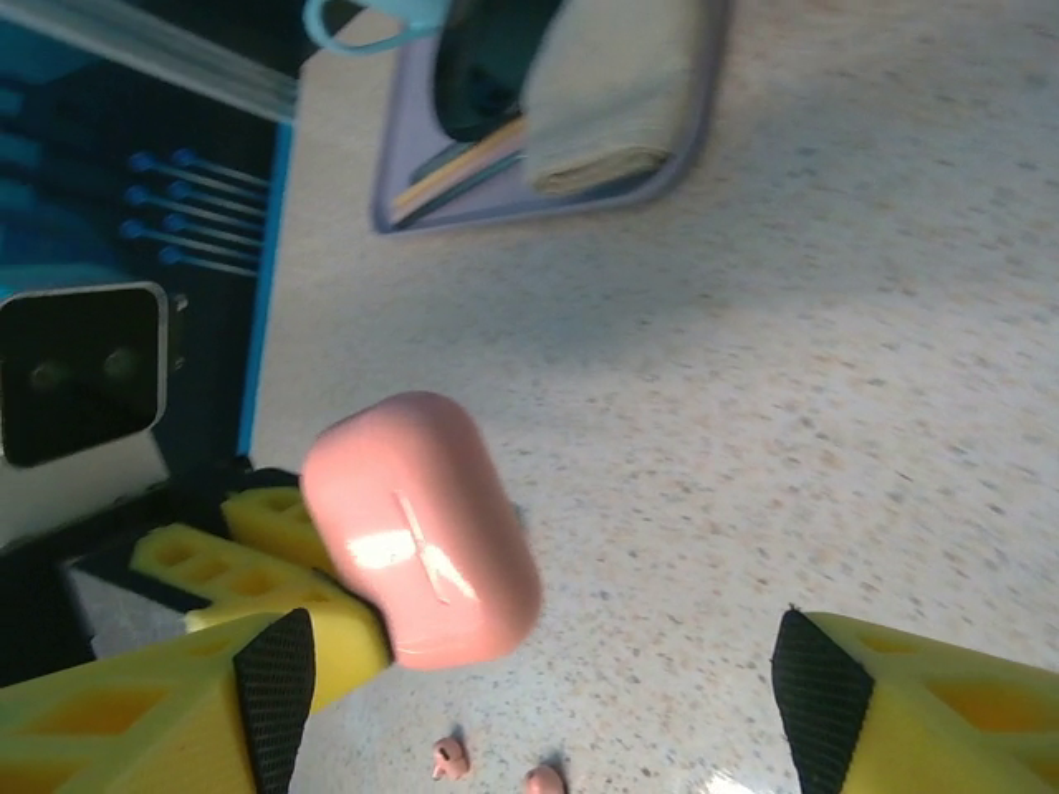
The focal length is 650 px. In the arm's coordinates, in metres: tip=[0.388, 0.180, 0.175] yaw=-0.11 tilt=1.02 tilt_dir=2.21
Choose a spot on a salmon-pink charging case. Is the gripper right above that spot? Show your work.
Salmon-pink charging case: at (409, 505)
Going straight down, the gripper lands at: (934, 587)
Error right in the image ≈ -0.041 m
Error up in the image ≈ 0.022 m
Image right, in the arm's axes = (cos(yaw), sin(yaw)) = (cos(-0.11), sin(-0.11)) = (0.994, -0.110)
Image up, in the arm's axes = (-sin(yaw), cos(yaw)) = (0.110, 0.994)
Move = error right × image right + error up × image up = -0.041 × (0.994, -0.110) + 0.022 × (0.110, 0.994) = (-0.038, 0.026) m
Target = tip + move = (0.388, 0.180) + (-0.038, 0.026) = (0.350, 0.206) m
Length of the move = √((-0.038)² + 0.026²) = 0.046 m
Lined up (within 0.02 m)? 0.046 ≥ 0.02, so no
